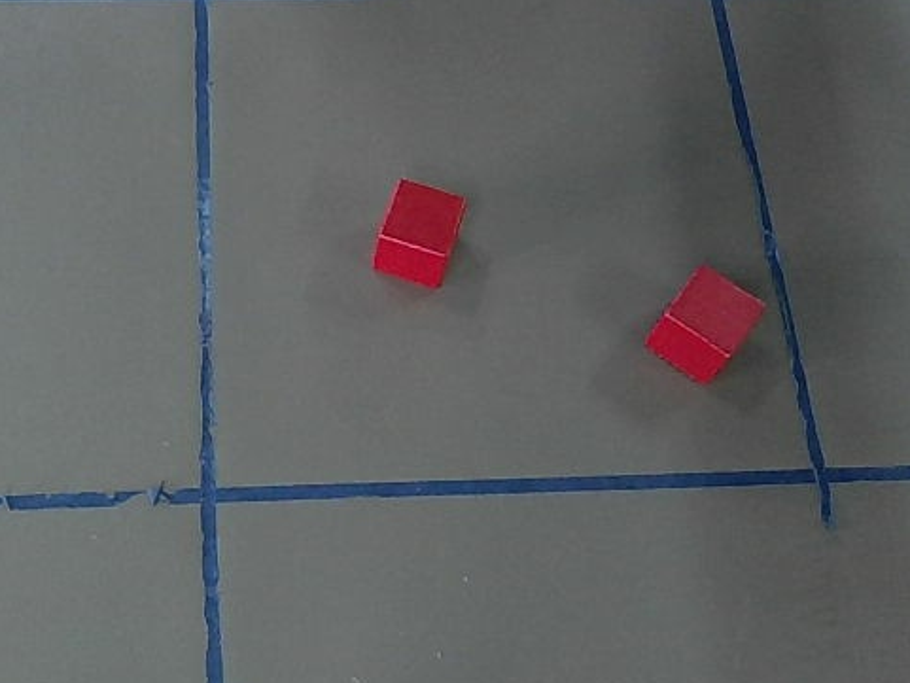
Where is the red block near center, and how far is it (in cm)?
(419, 235), 86.3 cm
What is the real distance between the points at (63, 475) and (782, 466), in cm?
46.9
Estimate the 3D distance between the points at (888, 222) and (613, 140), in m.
0.20
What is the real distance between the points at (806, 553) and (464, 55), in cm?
43.1
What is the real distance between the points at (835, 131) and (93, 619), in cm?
64.2
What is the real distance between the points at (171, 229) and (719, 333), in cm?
37.4
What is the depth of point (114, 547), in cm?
81.8
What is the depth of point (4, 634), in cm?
79.4
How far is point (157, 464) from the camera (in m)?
0.85
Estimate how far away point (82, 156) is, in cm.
93.5
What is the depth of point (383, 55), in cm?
98.2
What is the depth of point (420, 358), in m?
0.88
